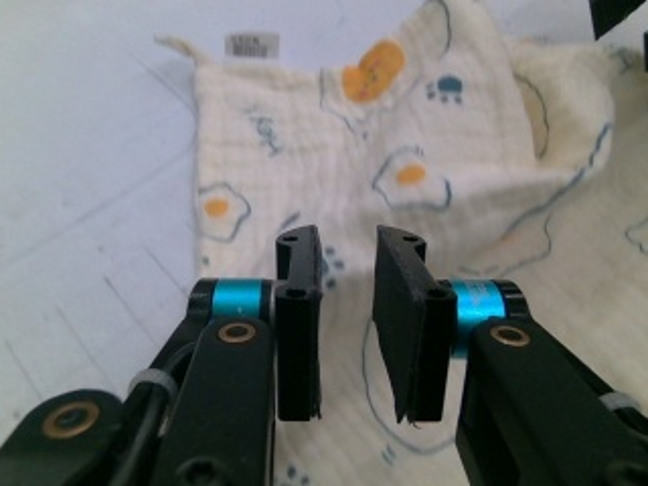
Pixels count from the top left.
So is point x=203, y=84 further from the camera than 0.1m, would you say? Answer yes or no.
Yes.

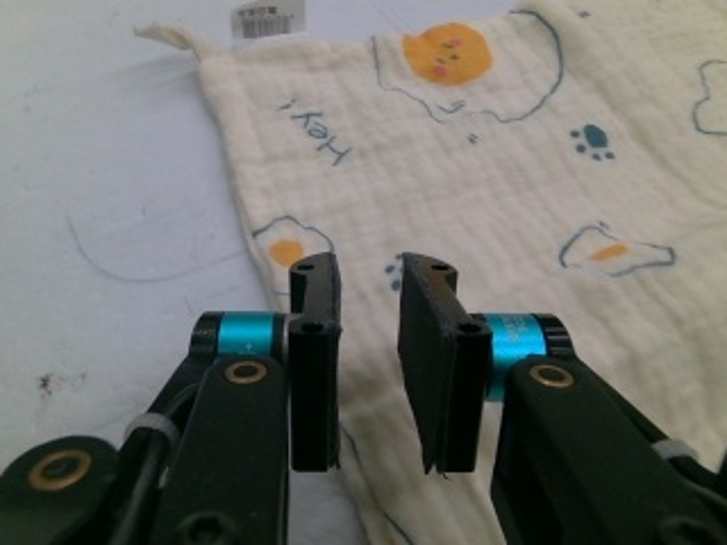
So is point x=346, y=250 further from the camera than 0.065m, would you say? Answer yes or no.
Yes.

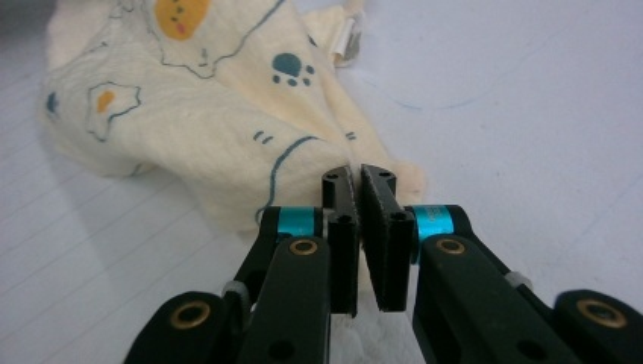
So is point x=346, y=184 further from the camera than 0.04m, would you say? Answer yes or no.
Yes.

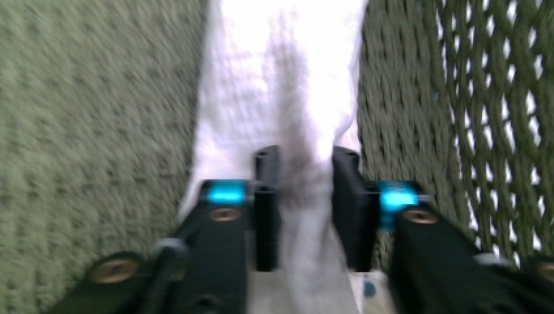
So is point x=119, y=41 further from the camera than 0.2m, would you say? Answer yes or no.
No.

